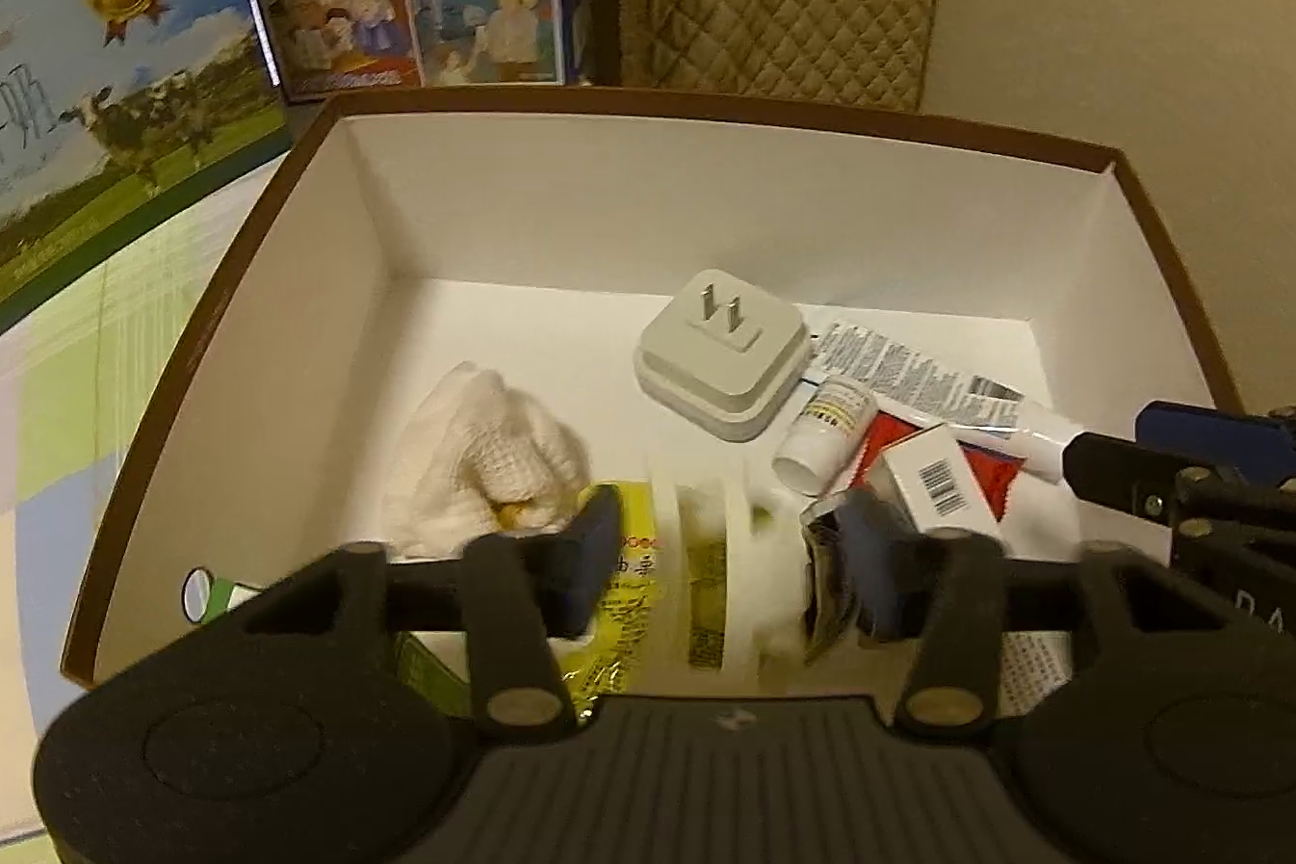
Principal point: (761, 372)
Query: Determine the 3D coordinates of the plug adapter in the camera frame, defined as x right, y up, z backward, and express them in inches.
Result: (-0.3, -0.6, -11.6)
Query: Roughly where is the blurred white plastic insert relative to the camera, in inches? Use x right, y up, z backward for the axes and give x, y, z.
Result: (-0.2, -2.9, -10.8)
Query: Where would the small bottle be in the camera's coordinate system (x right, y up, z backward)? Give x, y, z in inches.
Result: (1.4, -1.6, -11.3)
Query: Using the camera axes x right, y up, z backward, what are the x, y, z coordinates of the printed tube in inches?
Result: (3.2, -1.0, -12.7)
